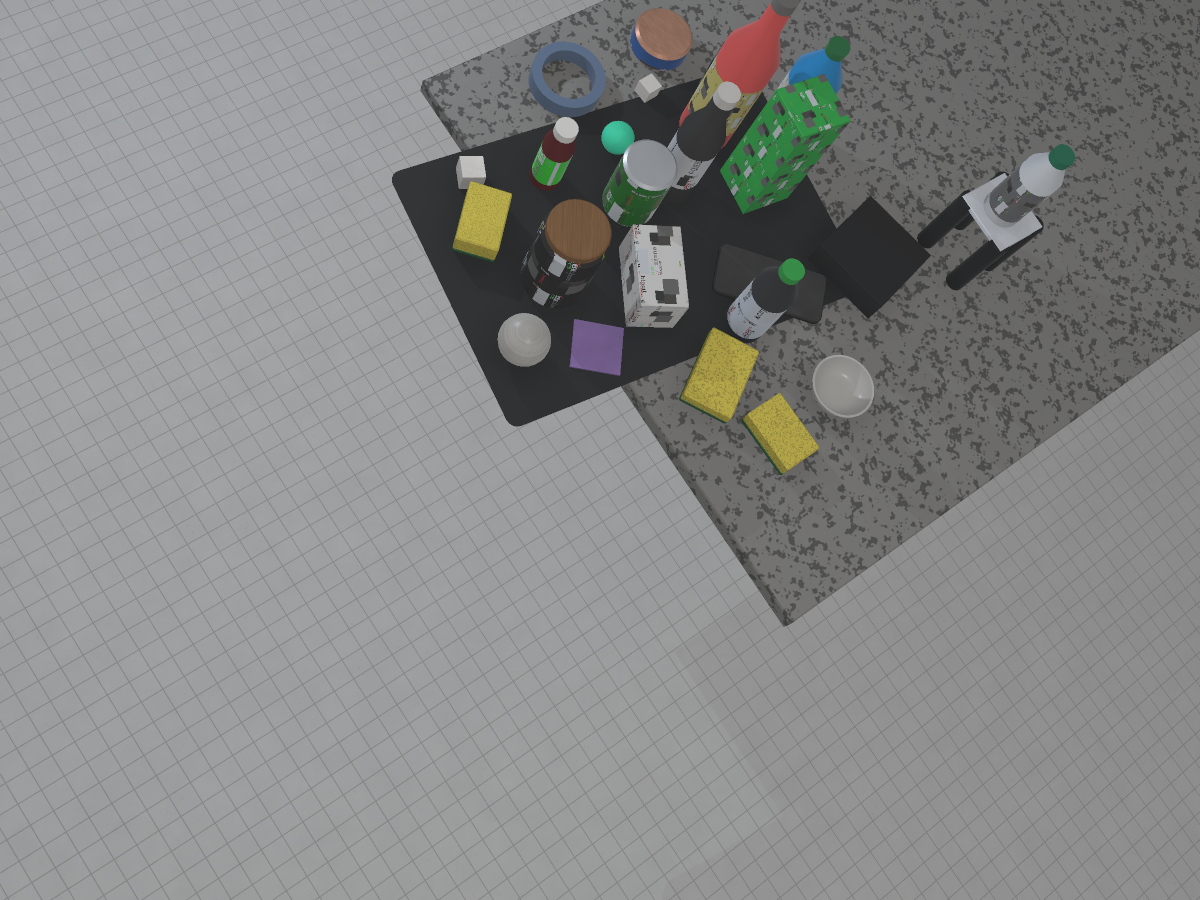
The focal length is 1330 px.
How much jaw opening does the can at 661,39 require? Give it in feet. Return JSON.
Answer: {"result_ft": 0.3}
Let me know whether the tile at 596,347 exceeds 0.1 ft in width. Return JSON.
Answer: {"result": true}
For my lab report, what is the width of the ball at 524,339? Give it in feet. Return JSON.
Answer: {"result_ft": 0.2}
